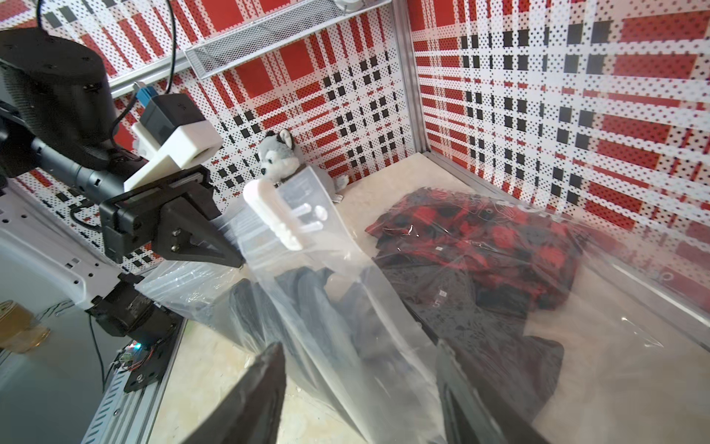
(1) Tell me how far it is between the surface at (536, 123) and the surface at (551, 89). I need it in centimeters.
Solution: approx. 6.0 cm
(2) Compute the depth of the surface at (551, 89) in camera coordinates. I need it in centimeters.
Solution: approx. 38.1 cm
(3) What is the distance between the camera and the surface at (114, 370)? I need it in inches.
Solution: approx. 19.9 in
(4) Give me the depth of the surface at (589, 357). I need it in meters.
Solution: approx. 0.293 m
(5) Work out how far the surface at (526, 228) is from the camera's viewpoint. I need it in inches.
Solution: approx. 16.4 in
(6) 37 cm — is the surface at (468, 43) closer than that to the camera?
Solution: no
